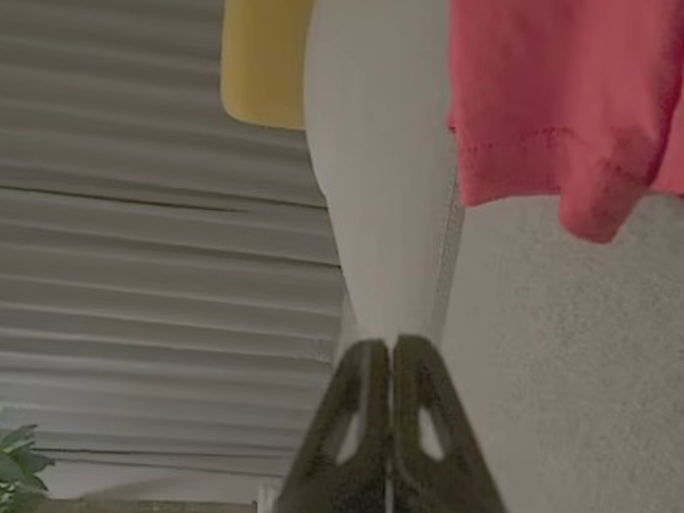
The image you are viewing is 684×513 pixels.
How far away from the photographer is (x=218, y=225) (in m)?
4.02

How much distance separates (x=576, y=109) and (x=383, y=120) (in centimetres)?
64.5

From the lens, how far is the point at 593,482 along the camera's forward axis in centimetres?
23.0

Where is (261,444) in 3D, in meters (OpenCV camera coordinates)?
(-0.462, 1.084, 4.419)

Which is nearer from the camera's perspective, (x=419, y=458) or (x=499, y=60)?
(x=419, y=458)

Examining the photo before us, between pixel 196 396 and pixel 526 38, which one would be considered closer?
pixel 526 38

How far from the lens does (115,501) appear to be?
3.71m

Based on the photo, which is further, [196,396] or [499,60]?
[196,396]

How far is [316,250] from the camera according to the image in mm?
4080

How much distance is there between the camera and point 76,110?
380.6 cm

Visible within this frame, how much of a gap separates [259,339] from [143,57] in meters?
1.54

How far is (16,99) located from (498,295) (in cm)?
386.9

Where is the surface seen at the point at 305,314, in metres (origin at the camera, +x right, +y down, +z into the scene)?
(-0.197, 0.317, 4.192)

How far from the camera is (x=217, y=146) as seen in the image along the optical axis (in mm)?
3903

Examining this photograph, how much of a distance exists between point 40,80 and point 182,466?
220.0cm

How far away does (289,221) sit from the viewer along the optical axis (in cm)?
403.8

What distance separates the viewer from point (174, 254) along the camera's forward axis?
404.7 centimetres

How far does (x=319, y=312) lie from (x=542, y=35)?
400.4cm

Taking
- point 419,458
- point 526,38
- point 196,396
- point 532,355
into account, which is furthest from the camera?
point 196,396

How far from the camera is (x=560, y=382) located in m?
0.26

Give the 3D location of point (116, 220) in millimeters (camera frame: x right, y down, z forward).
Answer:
(-1129, -177, 3972)

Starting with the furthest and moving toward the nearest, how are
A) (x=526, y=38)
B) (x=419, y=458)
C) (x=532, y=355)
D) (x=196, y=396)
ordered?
(x=196, y=396) > (x=532, y=355) > (x=526, y=38) > (x=419, y=458)

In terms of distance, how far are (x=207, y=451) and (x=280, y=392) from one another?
55.1cm
